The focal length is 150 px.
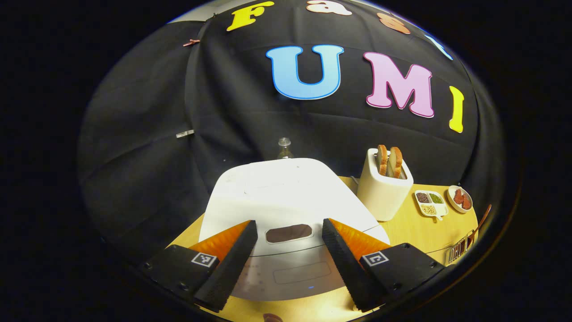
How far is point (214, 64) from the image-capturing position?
1.654ft

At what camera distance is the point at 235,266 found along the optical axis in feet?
0.24

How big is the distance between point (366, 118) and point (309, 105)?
24.2cm

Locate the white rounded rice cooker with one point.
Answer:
[286,201]

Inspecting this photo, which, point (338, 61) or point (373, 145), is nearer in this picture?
point (338, 61)

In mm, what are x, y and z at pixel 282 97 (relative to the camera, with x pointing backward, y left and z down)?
(-544, 17, -311)

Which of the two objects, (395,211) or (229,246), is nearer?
(229,246)

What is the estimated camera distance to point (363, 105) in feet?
1.51

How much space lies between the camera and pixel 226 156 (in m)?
0.78

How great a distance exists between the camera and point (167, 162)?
1.840ft

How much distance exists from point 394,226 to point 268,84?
0.75 metres

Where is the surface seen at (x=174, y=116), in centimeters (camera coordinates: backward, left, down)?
(-54.8, 59.5, -28.3)

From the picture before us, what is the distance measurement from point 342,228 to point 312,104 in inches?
20.98

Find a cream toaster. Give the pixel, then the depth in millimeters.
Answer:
(383,192), 291 millimeters

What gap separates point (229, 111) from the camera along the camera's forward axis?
63.6cm

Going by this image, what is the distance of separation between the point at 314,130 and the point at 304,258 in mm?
542

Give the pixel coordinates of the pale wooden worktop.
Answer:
[415,228]

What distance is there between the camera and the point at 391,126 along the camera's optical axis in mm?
457

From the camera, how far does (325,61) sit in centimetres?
41.2

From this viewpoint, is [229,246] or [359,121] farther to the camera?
[359,121]
